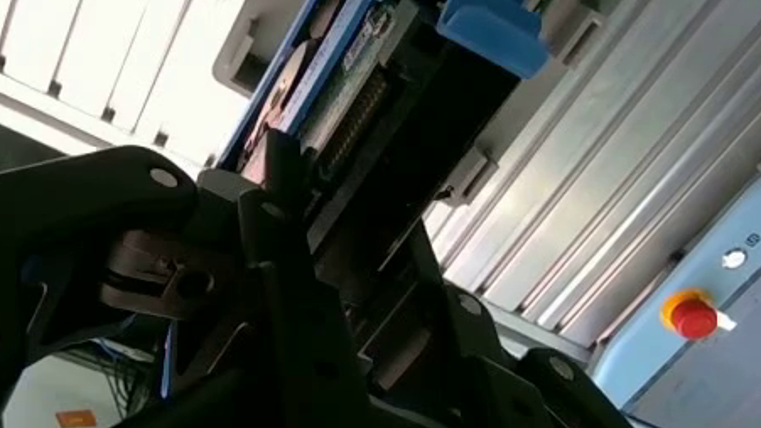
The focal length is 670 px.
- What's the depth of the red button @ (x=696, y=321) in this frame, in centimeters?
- 47.8 centimeters
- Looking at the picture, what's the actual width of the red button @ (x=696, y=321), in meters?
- 0.031 meters
